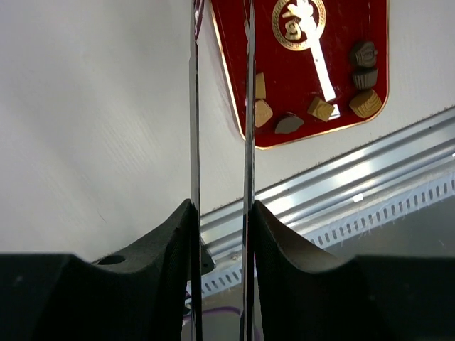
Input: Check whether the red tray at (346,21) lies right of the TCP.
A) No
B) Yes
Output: B
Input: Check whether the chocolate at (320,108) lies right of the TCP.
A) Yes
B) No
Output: A
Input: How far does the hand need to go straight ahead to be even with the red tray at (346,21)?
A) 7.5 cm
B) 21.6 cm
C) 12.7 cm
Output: B
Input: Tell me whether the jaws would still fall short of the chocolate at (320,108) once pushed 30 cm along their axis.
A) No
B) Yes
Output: A
